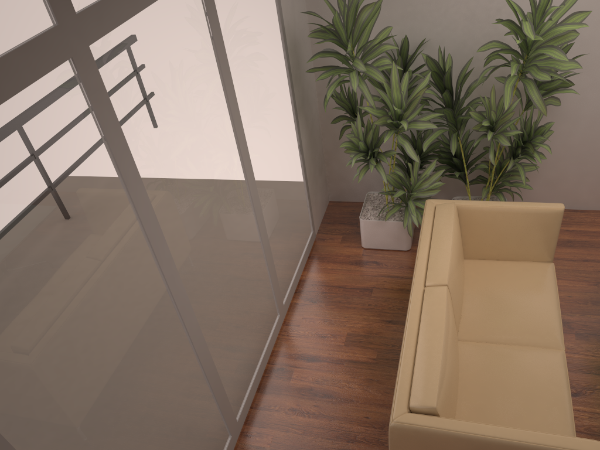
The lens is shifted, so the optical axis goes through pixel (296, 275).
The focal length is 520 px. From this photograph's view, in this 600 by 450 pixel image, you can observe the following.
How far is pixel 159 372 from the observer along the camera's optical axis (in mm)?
2315

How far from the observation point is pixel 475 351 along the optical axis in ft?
9.88

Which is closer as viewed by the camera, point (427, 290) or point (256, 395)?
point (427, 290)

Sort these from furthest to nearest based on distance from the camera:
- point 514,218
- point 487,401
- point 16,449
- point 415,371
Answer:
point 514,218 > point 487,401 > point 415,371 > point 16,449

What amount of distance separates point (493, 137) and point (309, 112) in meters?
1.47

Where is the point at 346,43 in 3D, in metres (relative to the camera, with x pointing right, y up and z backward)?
(0.33, 1.51, -3.37)

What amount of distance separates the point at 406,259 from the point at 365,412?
59.5 inches

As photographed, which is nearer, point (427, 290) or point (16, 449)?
point (16, 449)

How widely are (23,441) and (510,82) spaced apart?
314 centimetres

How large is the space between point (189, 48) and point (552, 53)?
80.0 inches

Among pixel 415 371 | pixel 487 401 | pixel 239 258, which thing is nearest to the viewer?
pixel 415 371

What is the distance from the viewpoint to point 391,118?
3.49 meters

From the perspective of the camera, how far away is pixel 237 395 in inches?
126

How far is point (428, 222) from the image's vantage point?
10.9 ft

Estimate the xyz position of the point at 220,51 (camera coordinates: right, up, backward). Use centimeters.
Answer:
(-39, 114, -262)

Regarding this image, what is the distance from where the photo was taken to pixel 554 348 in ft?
9.70

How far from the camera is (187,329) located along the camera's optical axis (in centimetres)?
251

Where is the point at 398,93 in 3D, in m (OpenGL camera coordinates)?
(0.66, 1.17, -3.34)

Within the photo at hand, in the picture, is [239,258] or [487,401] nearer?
[487,401]

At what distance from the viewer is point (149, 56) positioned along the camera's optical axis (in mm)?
2060

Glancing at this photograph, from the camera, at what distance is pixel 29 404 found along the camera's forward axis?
1601 mm

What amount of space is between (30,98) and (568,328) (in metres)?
3.44

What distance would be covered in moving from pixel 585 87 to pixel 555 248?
1.32 m
